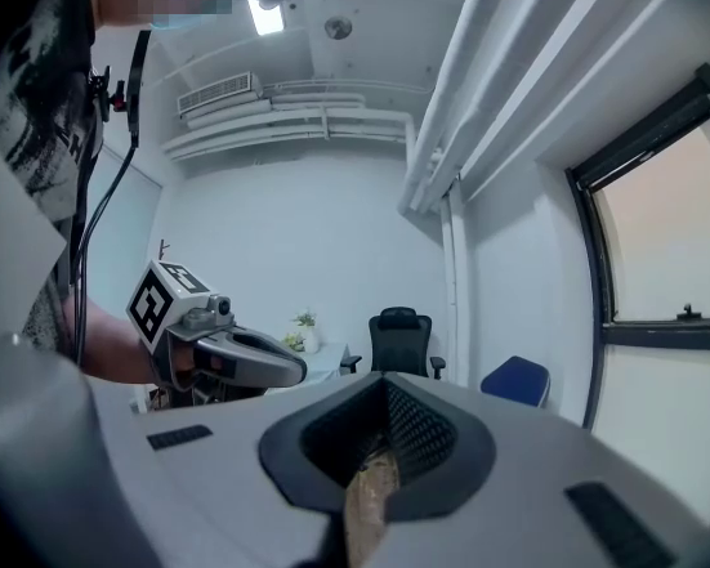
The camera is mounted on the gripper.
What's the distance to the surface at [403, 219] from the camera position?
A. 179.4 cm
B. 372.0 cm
A
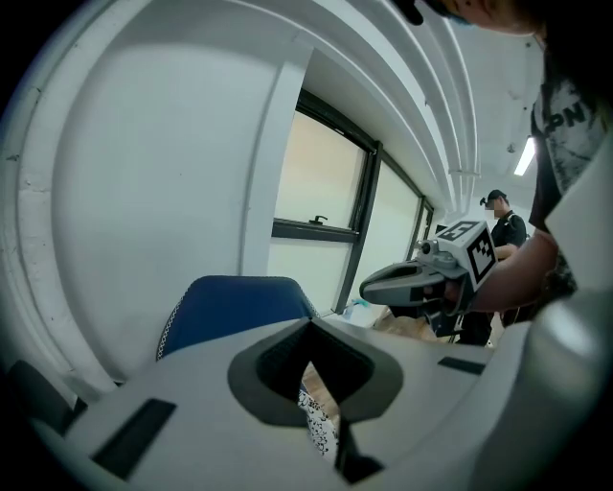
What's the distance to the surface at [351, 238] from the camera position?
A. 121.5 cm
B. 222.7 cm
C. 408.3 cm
A
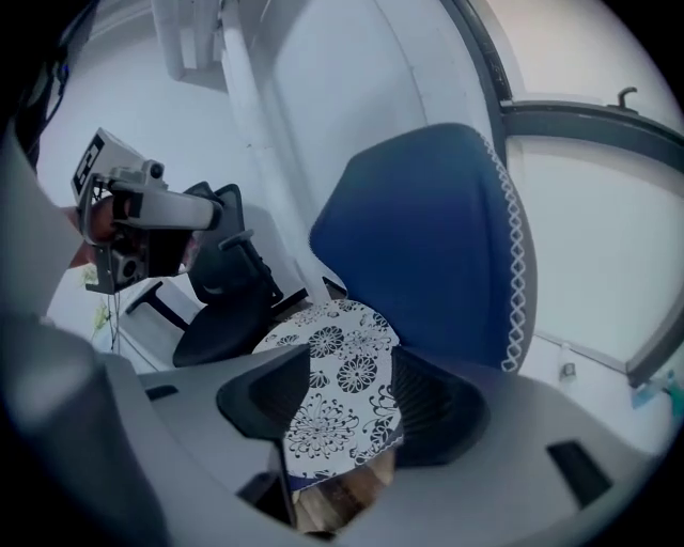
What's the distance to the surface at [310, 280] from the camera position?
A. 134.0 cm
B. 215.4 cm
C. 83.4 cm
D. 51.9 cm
C
